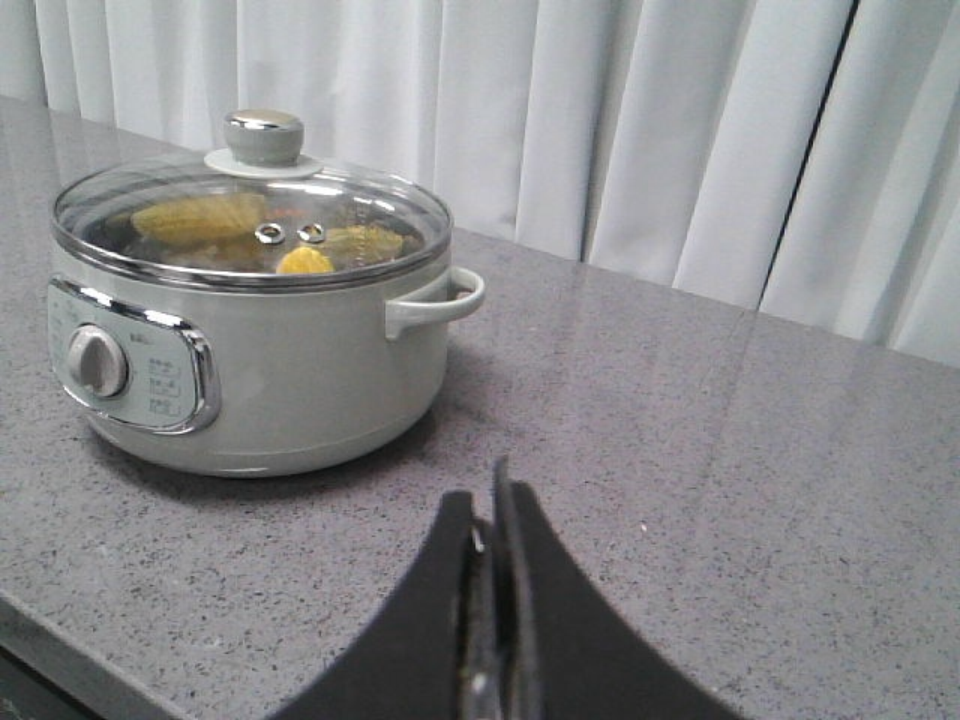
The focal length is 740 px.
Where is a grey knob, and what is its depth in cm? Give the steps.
Pixel: (264, 138)
Edge pixels: (225, 138), (302, 138)
Size in the image = 302 - 225 = 77 px
True size ≈ 4.5 cm
Depth = focal length · true size / size in the image = 740 · 4.5 / 77 = 43.2 cm
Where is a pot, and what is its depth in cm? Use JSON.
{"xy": [255, 296], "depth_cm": 37.2}
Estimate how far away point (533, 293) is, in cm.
75.1
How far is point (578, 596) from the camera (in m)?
0.082
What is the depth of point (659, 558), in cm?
42.7
